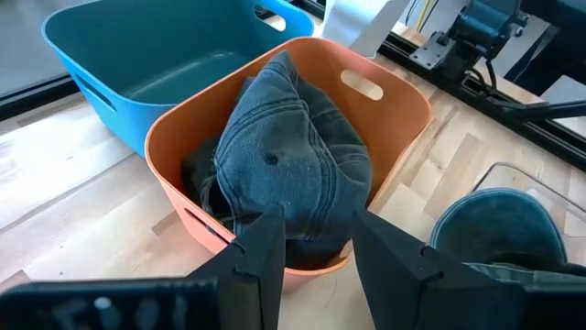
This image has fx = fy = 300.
Query: left or right of the gripper, the orange bin located at (403, 102)? Reply in plain English.
Result: Right.
Query: Determine whether the grey hat located at (293, 156) is within 200 mm of the end-effector fingertips. Answer yes or no.
Result: Yes
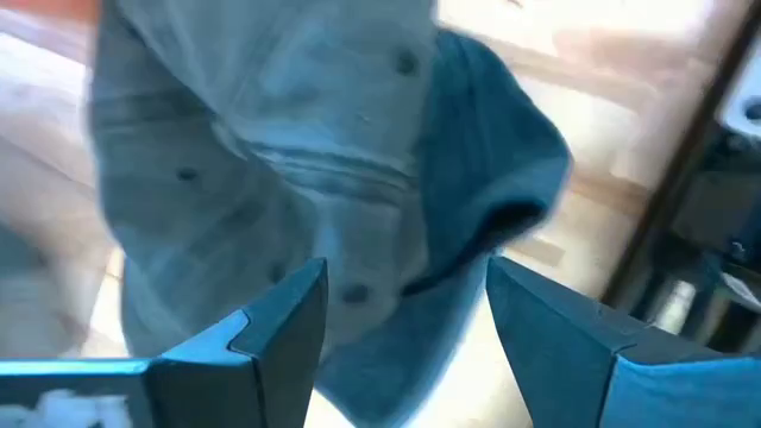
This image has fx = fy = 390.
Query: left or right of the gripper, the dark grey cap located at (297, 142)? Reply in plain English.
Result: Left.
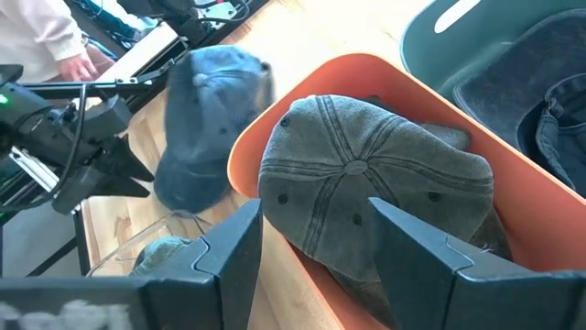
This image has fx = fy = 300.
Query: left or right of the gripper, the orange bin located at (430, 92)? Reply in plain English.
Result: Right.
